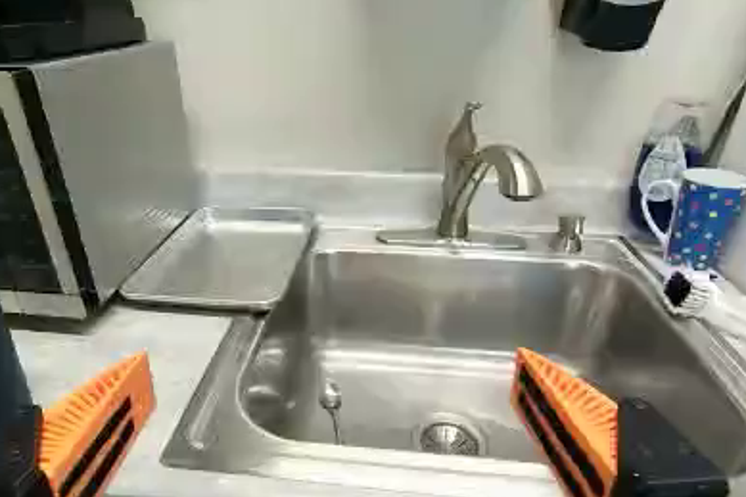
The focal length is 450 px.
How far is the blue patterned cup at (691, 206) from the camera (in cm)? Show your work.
Actual span ≈ 13.6 cm
Edges: (668, 261), (707, 169)
Apparent span = √((707 − 668)² + (261 − 169)²) = 100 px
Distance from the camera = focal length × actual span ÷ apparent span = 450 × 13.6 ÷ 100 = 61.2 cm
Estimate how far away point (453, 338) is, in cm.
74.0
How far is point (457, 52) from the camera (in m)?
0.707
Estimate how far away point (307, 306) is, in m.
0.700
